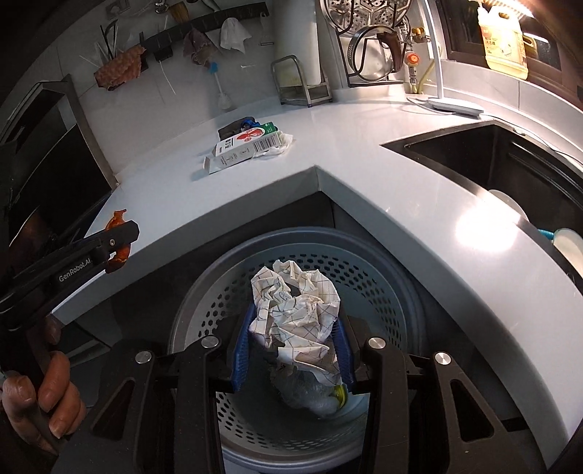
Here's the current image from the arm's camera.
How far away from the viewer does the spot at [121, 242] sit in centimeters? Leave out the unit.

13.7

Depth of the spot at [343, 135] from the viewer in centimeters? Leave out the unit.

31.0

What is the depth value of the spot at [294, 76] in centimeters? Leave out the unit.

50.9

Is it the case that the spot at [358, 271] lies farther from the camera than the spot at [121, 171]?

nope

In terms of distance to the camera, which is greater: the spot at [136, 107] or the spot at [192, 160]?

spot at [136, 107]

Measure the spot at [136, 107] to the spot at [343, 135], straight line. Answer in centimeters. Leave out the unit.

68.6

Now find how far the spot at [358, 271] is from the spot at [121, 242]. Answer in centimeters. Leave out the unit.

24.5

